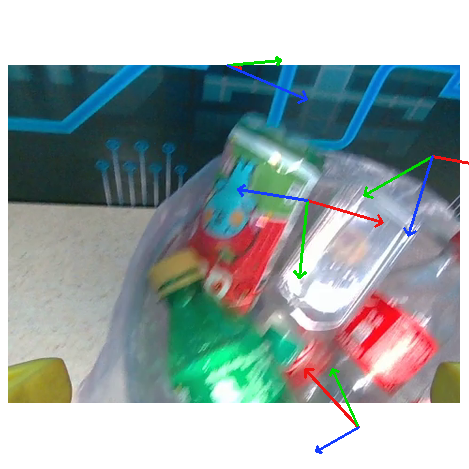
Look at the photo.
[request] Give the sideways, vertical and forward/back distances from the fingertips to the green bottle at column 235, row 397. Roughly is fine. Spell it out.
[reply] left: seven millimetres; down: seventy-nine millimetres; forward: sixty-two millimetres
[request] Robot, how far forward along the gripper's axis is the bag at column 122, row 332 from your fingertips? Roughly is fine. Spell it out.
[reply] ninety-four millimetres
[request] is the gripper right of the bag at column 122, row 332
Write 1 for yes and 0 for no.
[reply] 1
